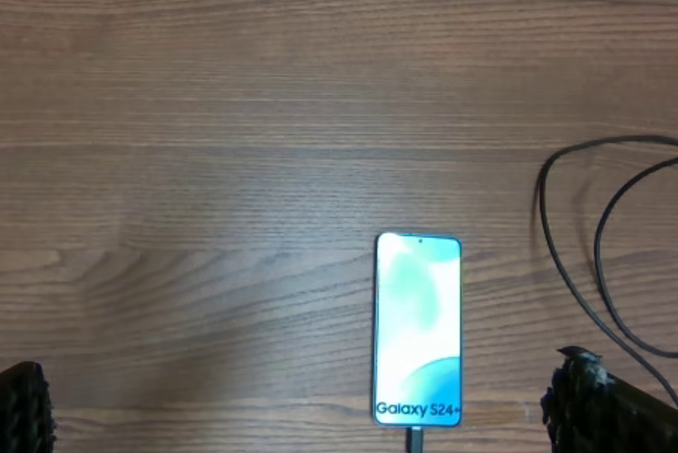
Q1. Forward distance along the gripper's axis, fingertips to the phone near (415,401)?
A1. 222 mm.

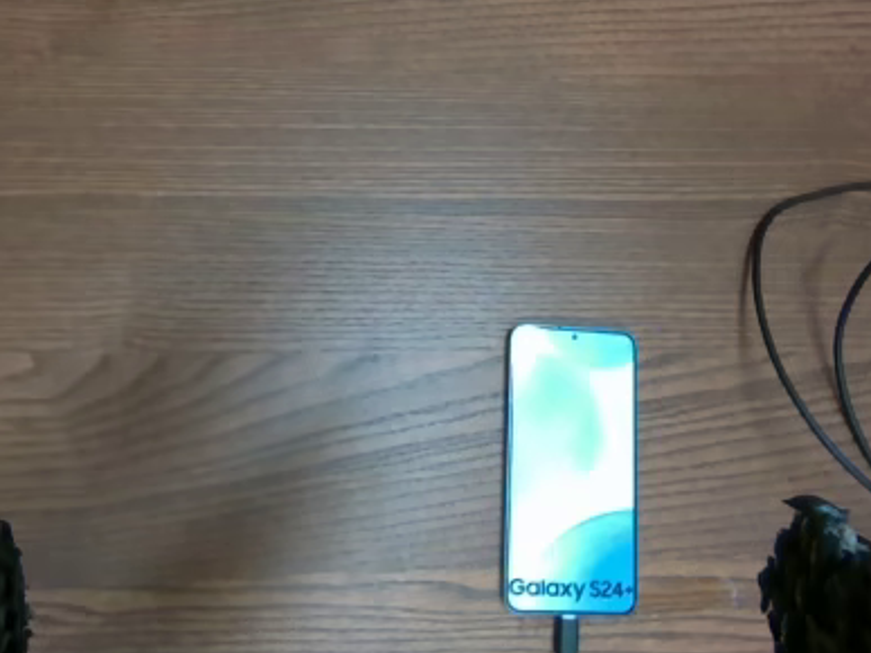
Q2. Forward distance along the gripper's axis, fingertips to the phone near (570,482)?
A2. 253 mm.

